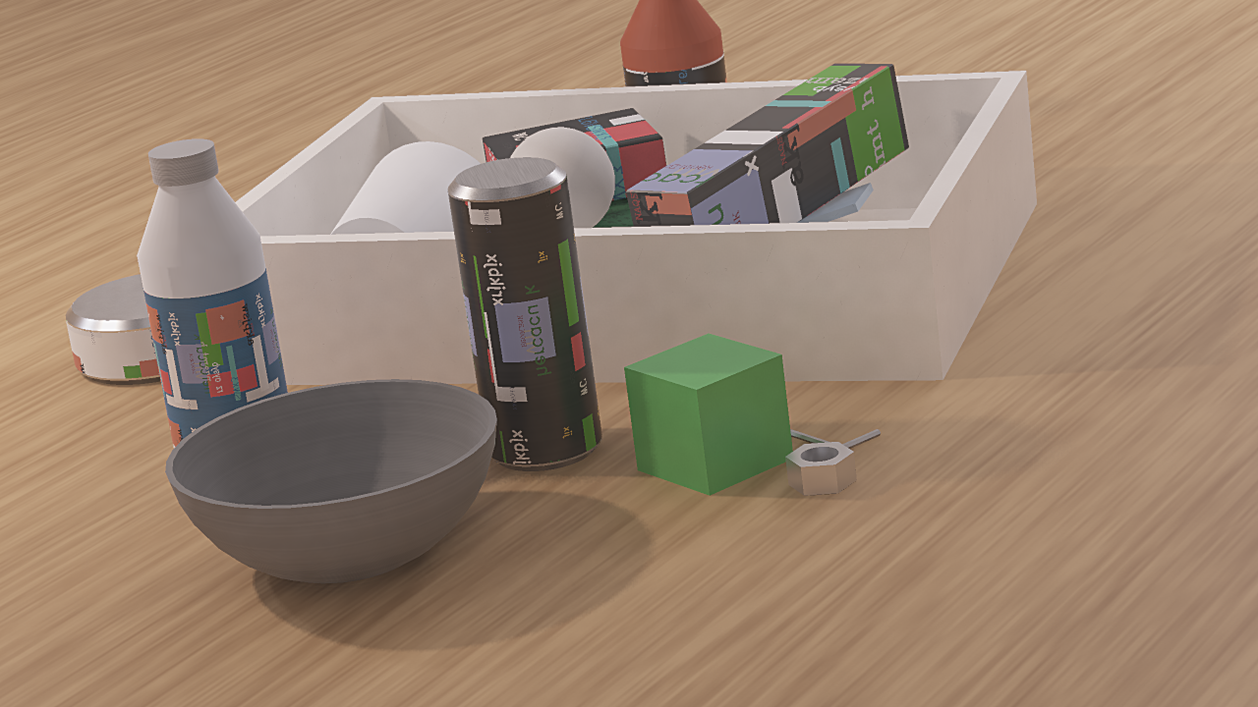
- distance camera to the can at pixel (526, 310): 4.2 feet.
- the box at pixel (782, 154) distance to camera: 4.8 feet.
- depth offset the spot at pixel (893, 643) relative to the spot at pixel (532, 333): -0.6 feet.
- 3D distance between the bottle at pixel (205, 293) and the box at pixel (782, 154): 1.0 feet.
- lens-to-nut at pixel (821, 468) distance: 4.1 feet.
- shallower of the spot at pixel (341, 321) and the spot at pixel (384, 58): The spot at pixel (341, 321).
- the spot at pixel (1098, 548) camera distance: 3.8 feet.
